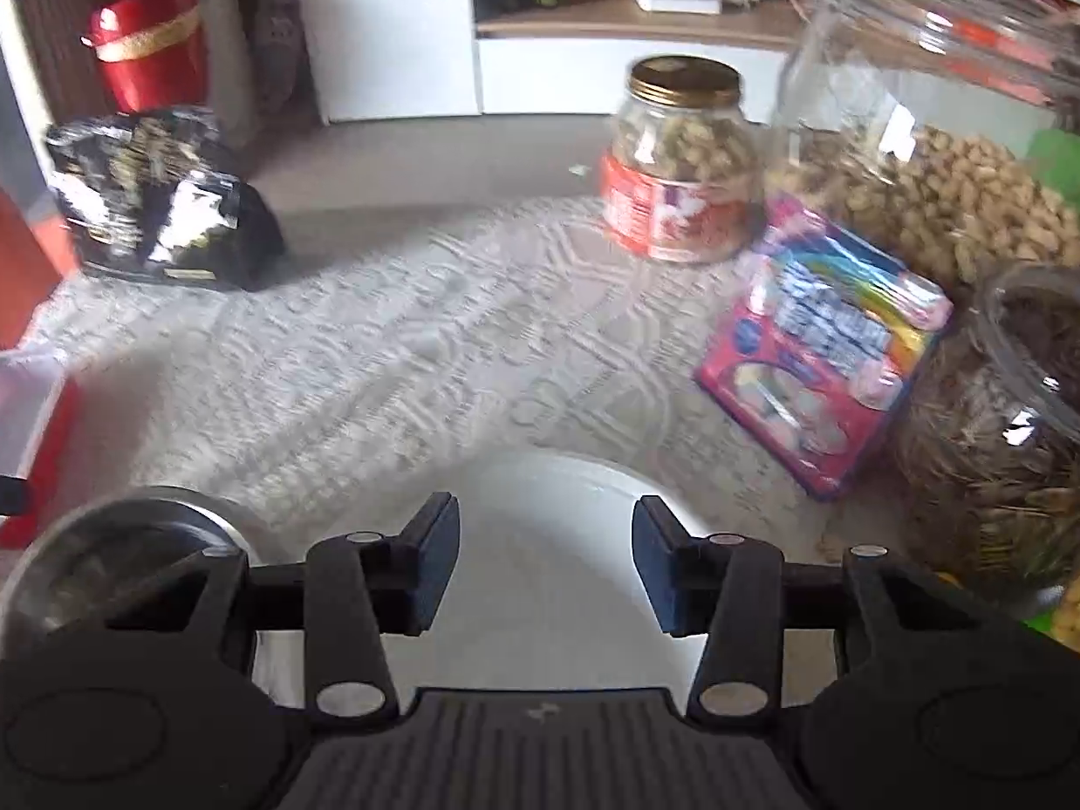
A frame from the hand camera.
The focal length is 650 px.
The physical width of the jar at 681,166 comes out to 11.7 cm.
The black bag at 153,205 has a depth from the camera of 45.9 cm.
